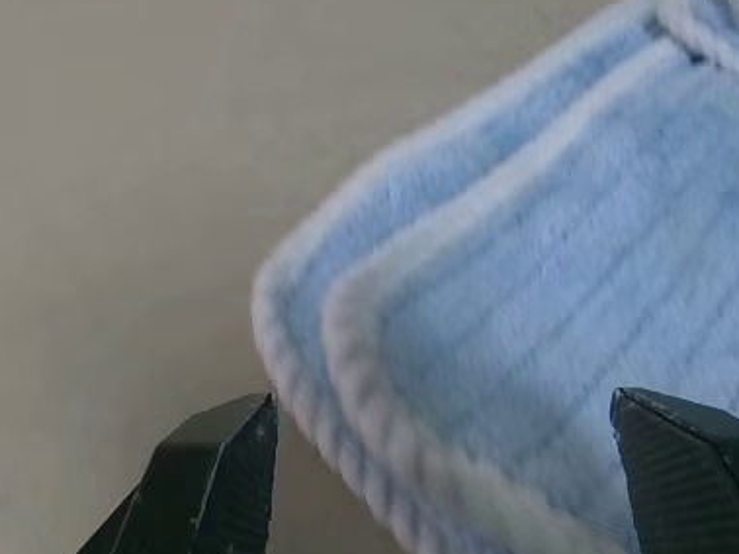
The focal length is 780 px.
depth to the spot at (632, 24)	21.0 centimetres
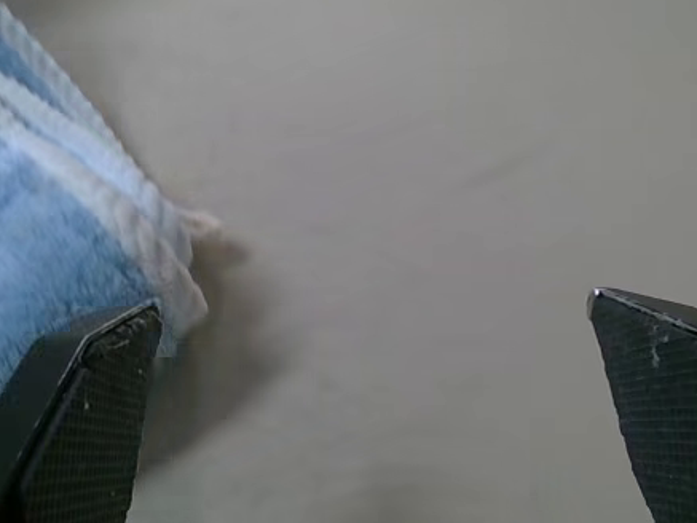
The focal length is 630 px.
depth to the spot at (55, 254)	12.0 centimetres
